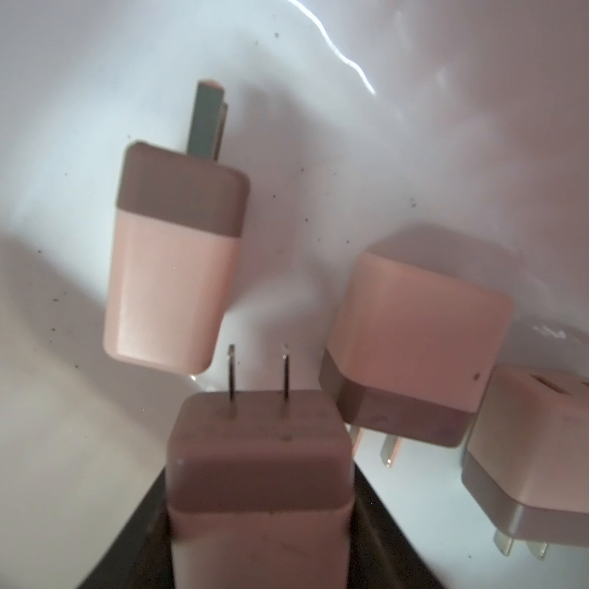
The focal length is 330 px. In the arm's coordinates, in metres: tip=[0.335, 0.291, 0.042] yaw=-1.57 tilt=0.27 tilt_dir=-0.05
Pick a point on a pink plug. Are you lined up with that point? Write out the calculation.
Pink plug: at (255, 460)
Spot straight below the gripper: (263, 477)
Error right in the image ≈ -0.002 m
Error up in the image ≈ 0.021 m
Image right, in the arm's axes = (cos(yaw), sin(yaw)) = (cos(-1.57), sin(-1.57)) = (0.001, -1.000)
Image up, in the arm's axes = (-sin(yaw), cos(yaw)) = (1.000, 0.001)
Move = error right · image right + error up · image up = -0.002 · (0.001, -1.000) + 0.021 · (1.000, 0.001) = (0.021, 0.002) m
Goal = tip + move = (0.335, 0.291) + (0.021, 0.002) = (0.356, 0.293) m
Length of the move = √(0.021² + 0.002²) = 0.021 m
Lined up (within 0.02 m)? 0.021 ≥ 0.02, so no
